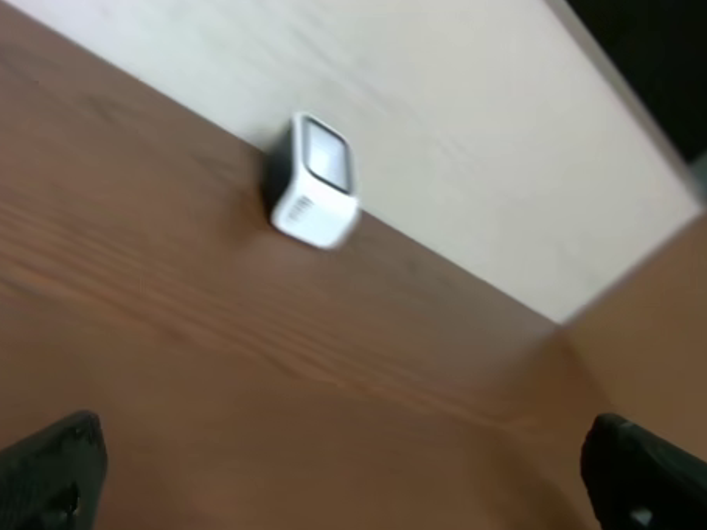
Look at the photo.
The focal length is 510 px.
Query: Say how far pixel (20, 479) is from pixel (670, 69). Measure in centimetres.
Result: 94.0
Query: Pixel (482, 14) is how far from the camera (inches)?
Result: 23.6
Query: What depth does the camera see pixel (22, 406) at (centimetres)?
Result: 23.2
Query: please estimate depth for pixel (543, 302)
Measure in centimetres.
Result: 106.0
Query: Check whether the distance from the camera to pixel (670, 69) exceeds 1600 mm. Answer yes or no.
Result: No.
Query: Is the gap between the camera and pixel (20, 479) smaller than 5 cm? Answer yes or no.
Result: No.
